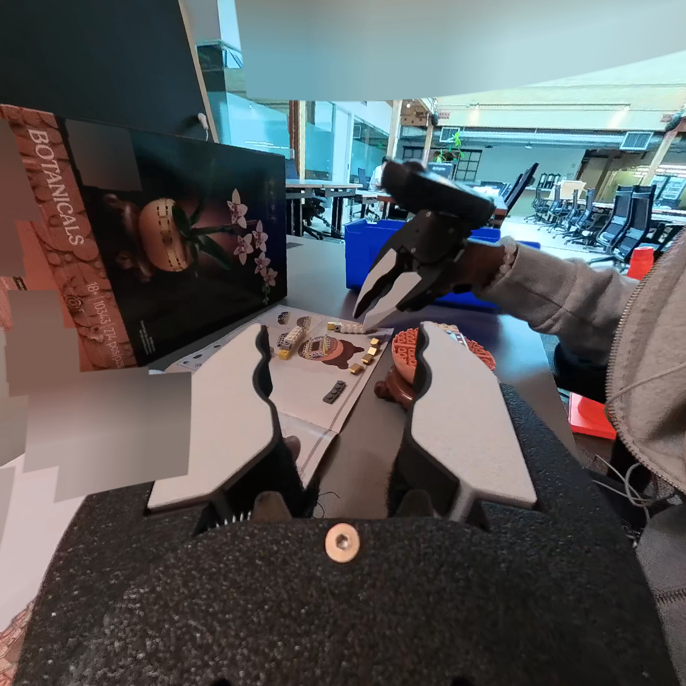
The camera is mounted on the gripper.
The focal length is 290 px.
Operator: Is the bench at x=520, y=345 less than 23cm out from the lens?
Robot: No.
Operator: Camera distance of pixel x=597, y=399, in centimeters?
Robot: 35.4cm.
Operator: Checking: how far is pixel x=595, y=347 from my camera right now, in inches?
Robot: 12.3in.
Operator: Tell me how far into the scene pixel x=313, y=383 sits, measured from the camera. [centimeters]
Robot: 27.1cm.
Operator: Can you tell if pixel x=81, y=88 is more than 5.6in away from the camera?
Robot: Yes.
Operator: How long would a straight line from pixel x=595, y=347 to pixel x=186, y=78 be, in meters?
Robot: 0.596m.
